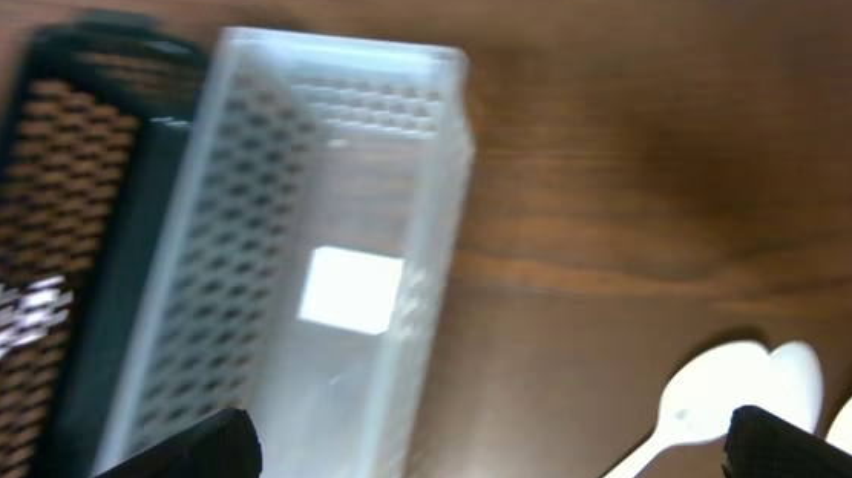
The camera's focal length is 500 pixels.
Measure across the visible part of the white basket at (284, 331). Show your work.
Actual size ≈ 14.3 cm
Edges: (158, 251), (436, 315)
Size in the image = √((436 - 158)² + (315 - 251)²) = 285 px
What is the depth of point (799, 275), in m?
0.26
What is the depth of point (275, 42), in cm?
24.0
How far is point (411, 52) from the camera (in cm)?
23.1
